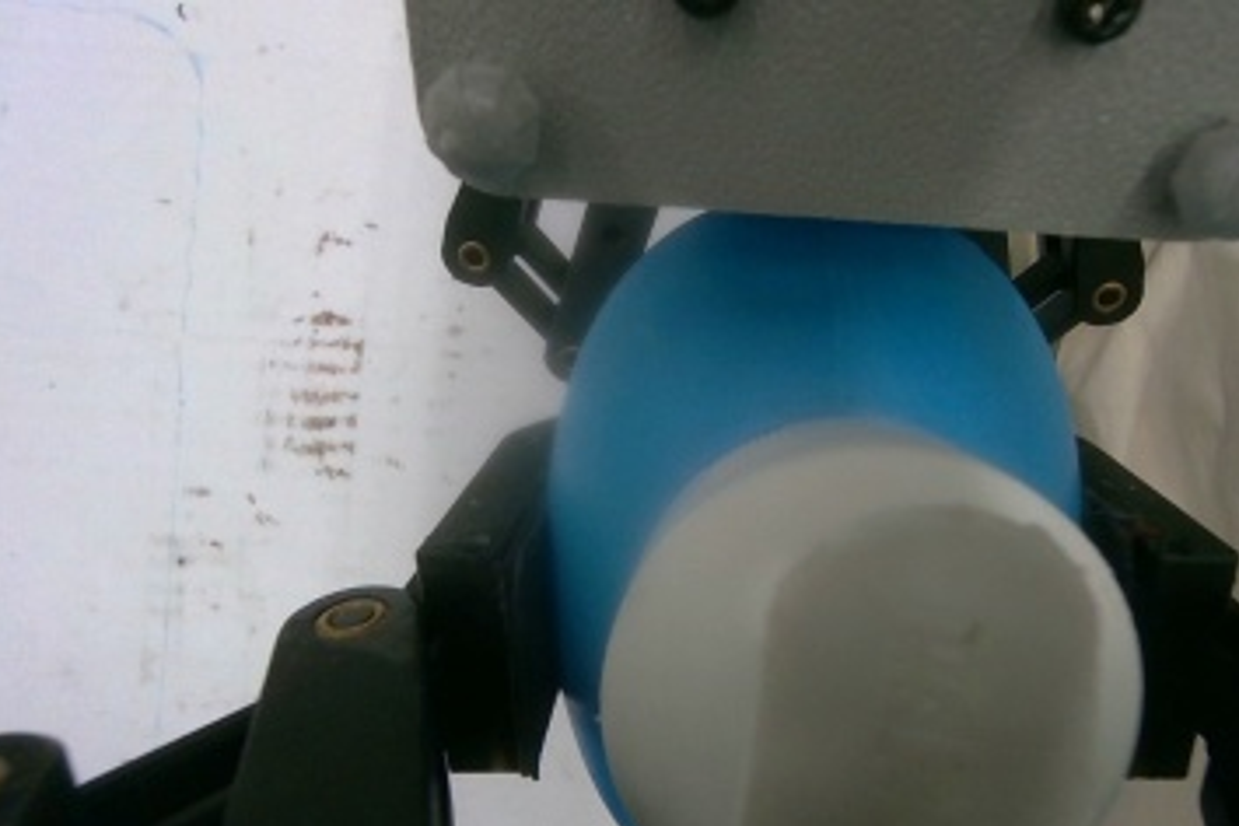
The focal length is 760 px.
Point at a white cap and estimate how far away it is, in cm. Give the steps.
Pixel: (869, 684)
Opposite edges: (614, 631), (1132, 631)
Span in the image = 1132 - 614 = 518 px
Actual span: about 3.9 cm
Depth = focal length * actual span / span in the image = 760 * 3.9 / 518 = 5.7 cm
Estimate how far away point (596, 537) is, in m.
0.08
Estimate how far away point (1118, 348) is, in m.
0.41
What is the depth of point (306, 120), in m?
0.32
